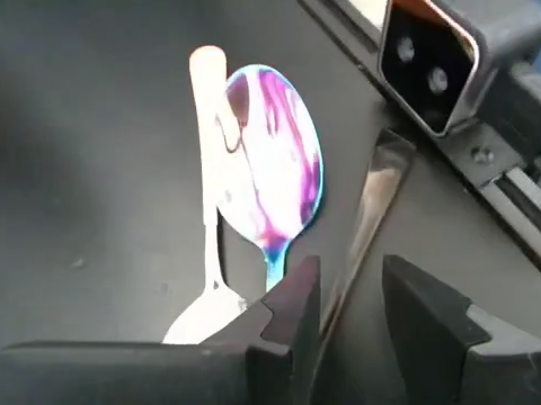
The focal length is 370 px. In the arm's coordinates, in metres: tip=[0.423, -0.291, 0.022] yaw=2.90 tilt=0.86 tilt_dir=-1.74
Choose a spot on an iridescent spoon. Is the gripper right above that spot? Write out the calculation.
Iridescent spoon: at (278, 169)
Going straight down, the gripper lands at: (351, 289)
Error right in the image ≈ -0.024 m
Error up in the image ≈ 0.042 m
Image right, in the arm's axes = (cos(yaw), sin(yaw)) = (cos(2.90), sin(2.90)) = (-0.971, 0.239)
Image up, in the arm's axes = (-sin(yaw), cos(yaw)) = (-0.239, -0.971)
Move = error right * image right + error up * image up = -0.024 * (-0.971, 0.239) + 0.042 * (-0.239, -0.971) = (0.013, -0.047) m
New position = tip + move = (0.423, -0.291) + (0.013, -0.047) = (0.436, -0.338) m
Distance to move = sqrt(0.013^2 + (-0.047)^2) = 0.049 m
Lined up (within 0.02 m)? 0.049 >= 0.02, so no
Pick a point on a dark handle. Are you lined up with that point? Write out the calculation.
Dark handle: at (366, 219)
Going straight down, the gripper lands at: (351, 289)
Error right in the image ≈ 0.007 m
Error up in the image ≈ 0.025 m
Image right, in the arm's axes = (cos(yaw), sin(yaw)) = (cos(2.90), sin(2.90)) = (-0.971, 0.239)
Image up, in the arm's axes = (-sin(yaw), cos(yaw)) = (-0.239, -0.971)
Move = error right * image right + error up * image up = 0.007 * (-0.971, 0.239) + 0.025 * (-0.239, -0.971) = (-0.013, -0.023) m
New position = tip + move = (0.423, -0.291) + (-0.013, -0.023) = (0.410, -0.314) m
Distance to move = sqrt((-0.013)^2 + (-0.023)^2) = 0.026 m
Lined up (within 0.02 m)? 0.026 >= 0.02, so no
